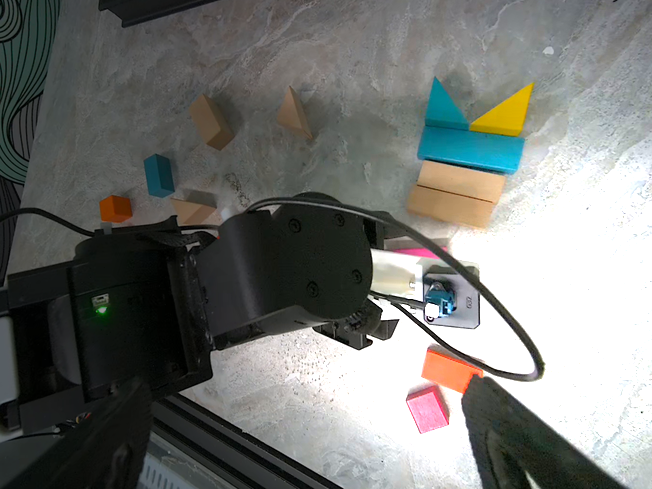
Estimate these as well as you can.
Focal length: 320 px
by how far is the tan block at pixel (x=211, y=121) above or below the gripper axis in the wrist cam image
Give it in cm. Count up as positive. 2.8
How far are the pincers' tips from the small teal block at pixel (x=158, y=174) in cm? 42.8
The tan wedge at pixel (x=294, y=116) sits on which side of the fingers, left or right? left
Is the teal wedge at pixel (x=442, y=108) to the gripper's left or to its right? right
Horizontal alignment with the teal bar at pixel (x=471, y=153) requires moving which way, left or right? right
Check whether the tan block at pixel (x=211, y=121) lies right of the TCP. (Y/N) N
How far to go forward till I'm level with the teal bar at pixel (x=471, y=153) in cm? 25.2
